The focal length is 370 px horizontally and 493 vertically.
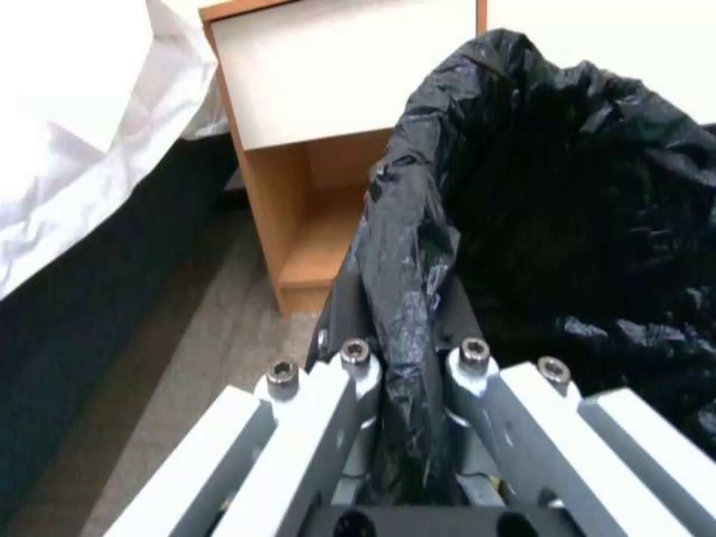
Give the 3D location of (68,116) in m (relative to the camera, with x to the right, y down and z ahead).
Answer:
(-0.243, -0.095, 0.304)

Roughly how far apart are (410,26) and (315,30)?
0.428 ft

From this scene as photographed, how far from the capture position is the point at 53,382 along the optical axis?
372 millimetres

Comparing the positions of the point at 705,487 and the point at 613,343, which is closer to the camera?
the point at 705,487

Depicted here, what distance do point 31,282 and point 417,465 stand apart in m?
0.414

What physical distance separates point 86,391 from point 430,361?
473 millimetres

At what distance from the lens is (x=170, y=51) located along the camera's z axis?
0.411 meters

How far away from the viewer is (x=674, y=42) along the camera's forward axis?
0.765 metres

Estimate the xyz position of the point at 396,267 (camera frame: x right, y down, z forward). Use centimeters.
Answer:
(1.2, 0.0, 10.4)

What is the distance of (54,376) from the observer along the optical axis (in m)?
0.371

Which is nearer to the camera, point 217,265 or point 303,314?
point 303,314

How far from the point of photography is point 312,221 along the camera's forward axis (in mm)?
844

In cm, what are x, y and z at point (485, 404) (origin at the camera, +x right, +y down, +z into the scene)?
(3.1, 2.5, 8.6)

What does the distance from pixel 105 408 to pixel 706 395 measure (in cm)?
82.1

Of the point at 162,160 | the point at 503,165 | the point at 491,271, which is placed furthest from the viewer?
the point at 162,160

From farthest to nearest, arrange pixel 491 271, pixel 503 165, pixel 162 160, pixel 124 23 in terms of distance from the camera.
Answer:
pixel 162 160 → pixel 124 23 → pixel 491 271 → pixel 503 165

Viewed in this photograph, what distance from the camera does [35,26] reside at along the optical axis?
0.924 feet

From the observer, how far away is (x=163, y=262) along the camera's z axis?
1.806 ft

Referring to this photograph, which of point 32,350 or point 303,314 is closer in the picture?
point 32,350

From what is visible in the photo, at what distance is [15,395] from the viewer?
13.10 inches

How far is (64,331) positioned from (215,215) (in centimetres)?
73.4

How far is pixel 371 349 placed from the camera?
0.099m

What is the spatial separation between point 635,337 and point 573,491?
19.8 cm
